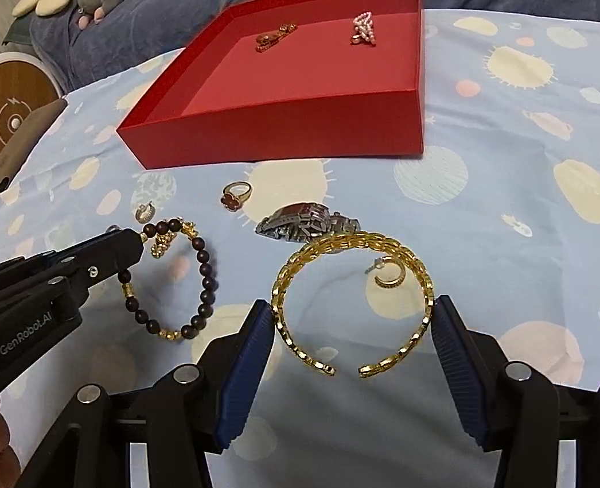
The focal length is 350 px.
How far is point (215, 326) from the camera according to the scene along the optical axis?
0.19m

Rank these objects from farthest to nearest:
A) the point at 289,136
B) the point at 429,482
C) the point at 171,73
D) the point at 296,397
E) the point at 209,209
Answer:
the point at 171,73 → the point at 209,209 → the point at 289,136 → the point at 296,397 → the point at 429,482

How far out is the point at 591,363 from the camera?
0.12 metres

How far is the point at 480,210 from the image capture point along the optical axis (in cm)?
17.9

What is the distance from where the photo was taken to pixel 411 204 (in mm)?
196

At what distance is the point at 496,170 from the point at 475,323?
99 millimetres

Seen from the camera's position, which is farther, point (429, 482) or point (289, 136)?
point (289, 136)

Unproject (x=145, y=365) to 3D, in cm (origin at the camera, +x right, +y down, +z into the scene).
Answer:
(-9.5, 7.4, 19.0)

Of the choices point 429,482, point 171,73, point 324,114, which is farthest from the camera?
point 171,73

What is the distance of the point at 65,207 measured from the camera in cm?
31.2

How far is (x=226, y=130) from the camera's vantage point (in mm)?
229

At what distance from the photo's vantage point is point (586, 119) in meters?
0.18

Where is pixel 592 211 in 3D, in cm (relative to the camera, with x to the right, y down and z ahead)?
(16.7, -1.5, 15.2)

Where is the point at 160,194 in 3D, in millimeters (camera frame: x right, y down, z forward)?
(-114, -37, 268)

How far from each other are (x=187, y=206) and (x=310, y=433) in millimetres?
175

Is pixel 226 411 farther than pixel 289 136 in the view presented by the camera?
No

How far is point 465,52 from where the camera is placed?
0.849 ft

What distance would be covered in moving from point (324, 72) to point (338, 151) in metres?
0.12

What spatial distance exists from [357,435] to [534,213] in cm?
15.0

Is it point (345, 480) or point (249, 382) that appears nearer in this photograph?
point (249, 382)

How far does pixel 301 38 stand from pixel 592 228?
1.122ft

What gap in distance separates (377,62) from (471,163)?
14.2 cm

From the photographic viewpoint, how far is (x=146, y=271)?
0.752 feet
